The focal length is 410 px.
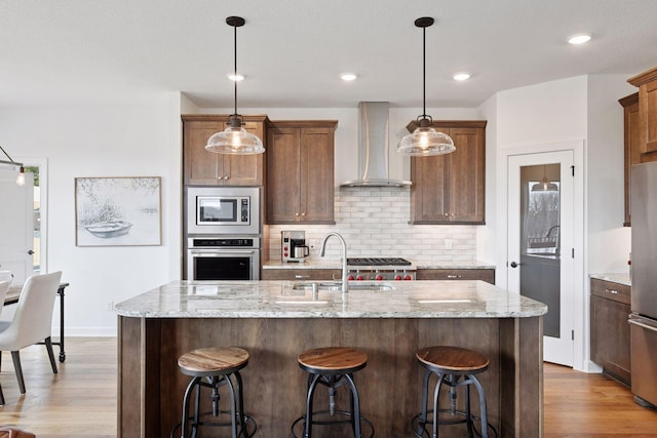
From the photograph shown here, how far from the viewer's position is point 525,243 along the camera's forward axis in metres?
4.09

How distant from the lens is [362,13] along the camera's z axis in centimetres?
267

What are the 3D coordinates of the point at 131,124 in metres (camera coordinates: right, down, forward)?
(-2.32, -1.11, 4.79)

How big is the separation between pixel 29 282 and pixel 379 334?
2744mm

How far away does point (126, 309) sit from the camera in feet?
6.75

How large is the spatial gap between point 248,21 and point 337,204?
251cm

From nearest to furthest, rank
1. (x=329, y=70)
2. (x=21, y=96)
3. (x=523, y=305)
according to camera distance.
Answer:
(x=523, y=305) → (x=329, y=70) → (x=21, y=96)

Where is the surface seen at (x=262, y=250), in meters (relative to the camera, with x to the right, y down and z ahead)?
(-0.70, 0.33, 4.26)

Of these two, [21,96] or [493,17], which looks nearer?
[493,17]

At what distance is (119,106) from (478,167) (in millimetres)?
4206

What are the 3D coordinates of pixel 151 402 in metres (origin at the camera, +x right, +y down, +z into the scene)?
(-0.97, 1.01, 2.23)

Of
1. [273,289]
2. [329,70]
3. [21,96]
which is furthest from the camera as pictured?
[21,96]

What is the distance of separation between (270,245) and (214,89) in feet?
6.04

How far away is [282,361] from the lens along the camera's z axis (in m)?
2.37

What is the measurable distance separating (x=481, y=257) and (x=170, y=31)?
3.86 m

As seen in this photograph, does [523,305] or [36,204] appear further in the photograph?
[36,204]

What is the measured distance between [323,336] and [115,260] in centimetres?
346

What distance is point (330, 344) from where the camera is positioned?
92.7 inches

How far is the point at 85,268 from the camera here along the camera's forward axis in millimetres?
4781

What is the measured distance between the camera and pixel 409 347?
7.80ft

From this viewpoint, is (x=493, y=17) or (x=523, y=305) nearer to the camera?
(x=523, y=305)

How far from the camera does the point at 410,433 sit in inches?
94.2

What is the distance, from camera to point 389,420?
2.38 meters
